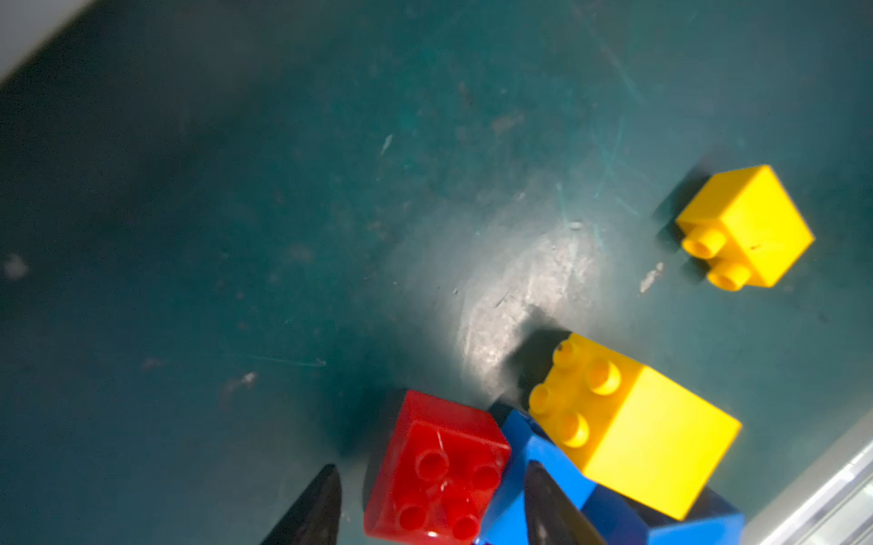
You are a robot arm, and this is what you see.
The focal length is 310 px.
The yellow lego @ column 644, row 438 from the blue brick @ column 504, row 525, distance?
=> Around 47 millimetres, point to point.
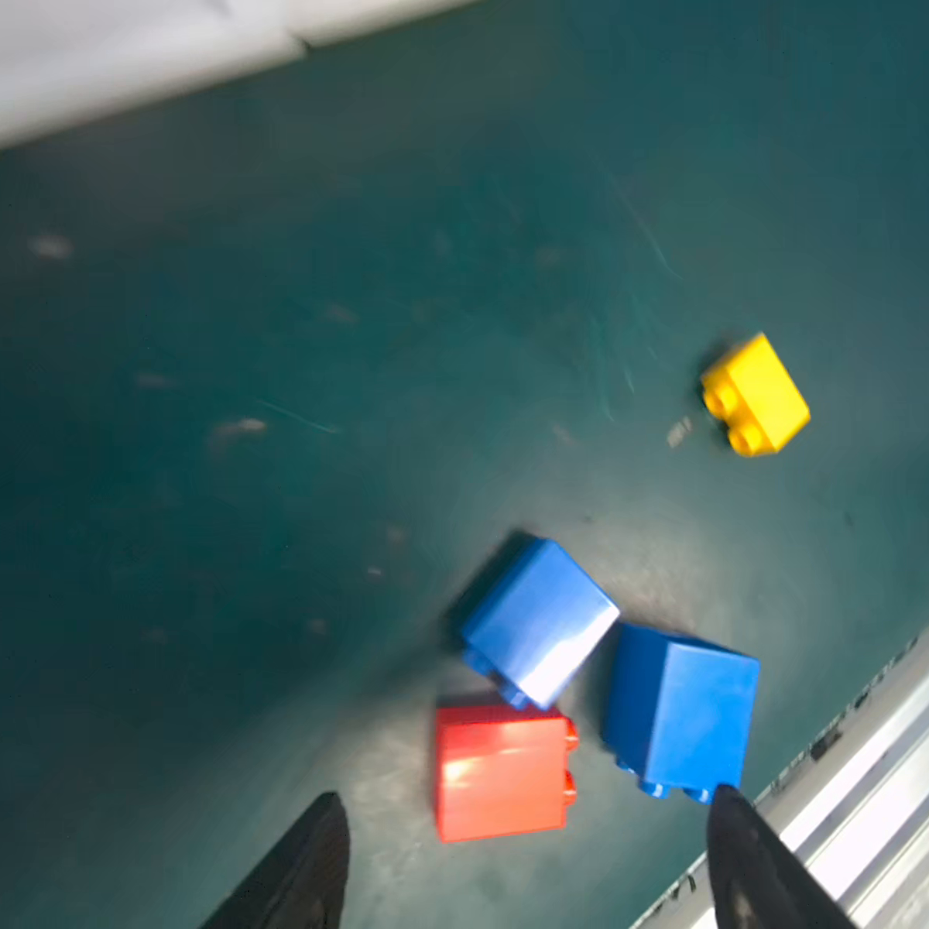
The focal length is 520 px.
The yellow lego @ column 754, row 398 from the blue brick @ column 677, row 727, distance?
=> Around 102 millimetres, point to point.
